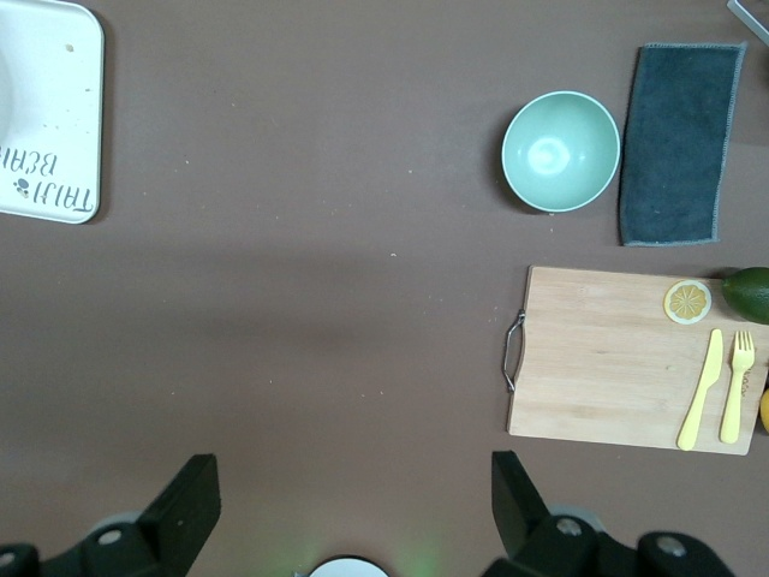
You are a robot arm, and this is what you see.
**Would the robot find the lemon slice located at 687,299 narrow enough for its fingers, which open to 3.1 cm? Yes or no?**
no

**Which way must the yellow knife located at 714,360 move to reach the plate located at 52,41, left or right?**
left

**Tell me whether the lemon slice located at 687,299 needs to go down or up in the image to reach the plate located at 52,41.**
up

